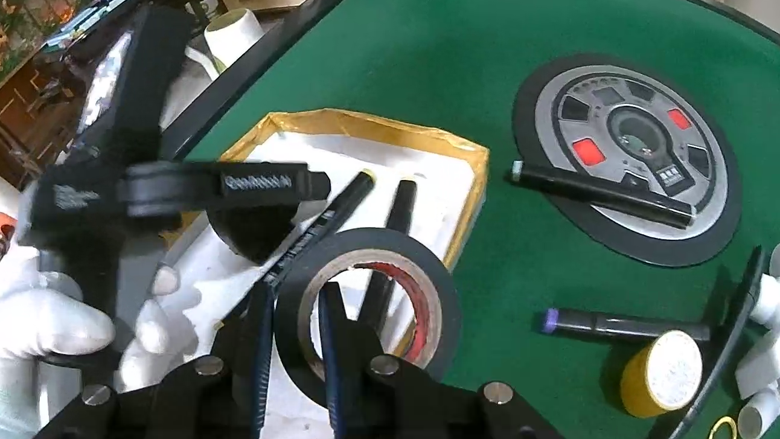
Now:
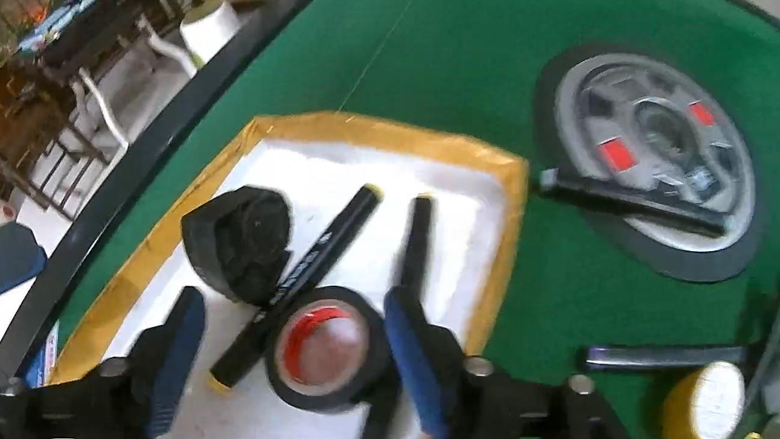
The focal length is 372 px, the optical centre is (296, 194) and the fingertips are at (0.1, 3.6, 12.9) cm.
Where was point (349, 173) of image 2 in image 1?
[347, 160]
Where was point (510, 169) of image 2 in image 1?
[475, 156]
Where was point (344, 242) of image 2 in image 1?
[343, 217]
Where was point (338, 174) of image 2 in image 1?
[338, 160]
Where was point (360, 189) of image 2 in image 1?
[358, 174]
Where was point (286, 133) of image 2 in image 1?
[295, 126]
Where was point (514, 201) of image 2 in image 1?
[476, 182]
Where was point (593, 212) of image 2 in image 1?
[559, 199]
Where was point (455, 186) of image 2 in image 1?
[431, 171]
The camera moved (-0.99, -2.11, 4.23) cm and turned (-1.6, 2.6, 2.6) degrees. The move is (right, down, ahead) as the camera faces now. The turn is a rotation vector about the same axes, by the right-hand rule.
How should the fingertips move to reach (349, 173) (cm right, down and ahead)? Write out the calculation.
In image 1: (347, 160)
Lens distortion: small
Corrected for the turn = (347, 160) rotated by (1.6, -2.6, -2.6) degrees = (328, 148)
Disparity in y = 148 − 173 = -25 px
Pixels from centre = 148 − 194 = -46 px
Depth = (focal length × move down − pixels from centre × move ahead) / disparity = (372 × (-2.11) − (-46) × 4.23) / (-25) = (-784.92 − (-194.58)) / (-25) = -590.34 / (-25) = 23.6 cm
Right of the camera = (x − centre x) × depth / focal length = (349 − 296) × 23.6 / 372 = 3.4 cm
Down from the camera = (y − centre y) × depth / focal length = (173 − 194) × 23.6 / 372 = -1.3 cm
From the fingertips = (right, down, depth) − fingertips = (3.4, -1.3, 23.6) − (0.1, 3.6, 12.9) = (3.3, -4.9, 10.7) cm
Between the fingers? no
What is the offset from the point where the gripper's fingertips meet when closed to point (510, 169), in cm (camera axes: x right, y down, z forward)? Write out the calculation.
In image 1: (475, 156)
Lens distortion: too large to triangulate
Estimated depth ≈ 16.3 cm
Right of the camera ≈ 10.7 cm
Down from the camera ≈ -1.2 cm
From the fingertips = (right, down, depth) − fingertips = (10.7, -1.2, 16.3) − (0.1, 3.6, 12.9) = (10.6, -4.8, 3.4) cm
Between the fingers? no
